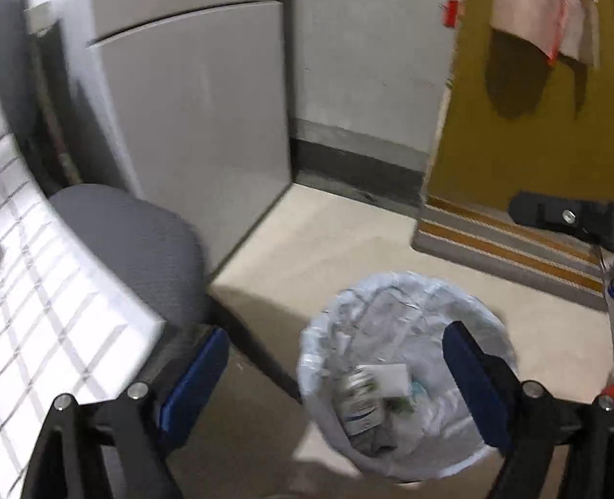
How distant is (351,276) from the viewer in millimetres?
741

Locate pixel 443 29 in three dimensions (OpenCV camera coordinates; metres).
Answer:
(0.312, -0.536, 0.518)

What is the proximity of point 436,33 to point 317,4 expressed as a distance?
1.059ft

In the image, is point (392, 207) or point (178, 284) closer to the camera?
point (178, 284)

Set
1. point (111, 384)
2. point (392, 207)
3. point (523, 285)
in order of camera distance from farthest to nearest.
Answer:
point (392, 207), point (523, 285), point (111, 384)

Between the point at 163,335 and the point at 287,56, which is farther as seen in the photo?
the point at 287,56

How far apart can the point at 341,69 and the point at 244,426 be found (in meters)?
0.90

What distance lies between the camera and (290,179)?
3.218 feet

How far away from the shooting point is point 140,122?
0.40m

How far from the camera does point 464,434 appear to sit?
29.2 centimetres

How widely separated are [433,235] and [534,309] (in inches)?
14.69

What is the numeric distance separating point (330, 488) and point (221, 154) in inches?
27.89

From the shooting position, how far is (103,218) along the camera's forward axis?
0.21 m

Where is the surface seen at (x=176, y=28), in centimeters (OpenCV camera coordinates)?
(-23.4, -37.2, 36.8)

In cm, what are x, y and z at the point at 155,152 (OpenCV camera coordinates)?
(-27.1, -16.8, 45.9)

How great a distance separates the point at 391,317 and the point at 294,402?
27.5cm

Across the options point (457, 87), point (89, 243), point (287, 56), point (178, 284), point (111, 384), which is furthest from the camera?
point (287, 56)

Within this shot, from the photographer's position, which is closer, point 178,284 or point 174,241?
point 178,284

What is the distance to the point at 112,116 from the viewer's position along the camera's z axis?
1.173 feet

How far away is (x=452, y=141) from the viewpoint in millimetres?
665

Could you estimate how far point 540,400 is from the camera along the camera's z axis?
5.5cm

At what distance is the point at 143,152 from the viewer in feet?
1.43

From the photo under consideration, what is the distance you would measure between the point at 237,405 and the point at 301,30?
94.2 centimetres
